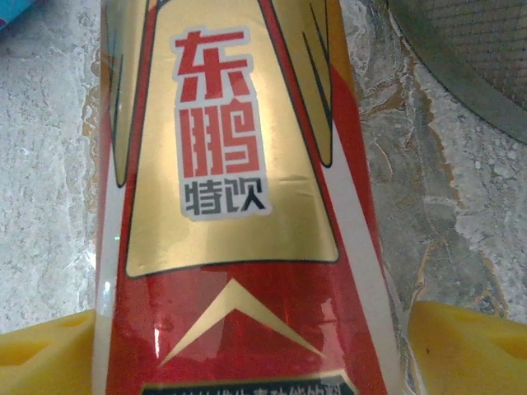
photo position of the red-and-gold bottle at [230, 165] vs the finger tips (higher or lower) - higher
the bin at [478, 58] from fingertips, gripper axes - 7 cm right, 7 cm up and 5 cm forward
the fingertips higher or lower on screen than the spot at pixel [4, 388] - higher
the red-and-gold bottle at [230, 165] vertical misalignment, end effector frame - 5 cm up
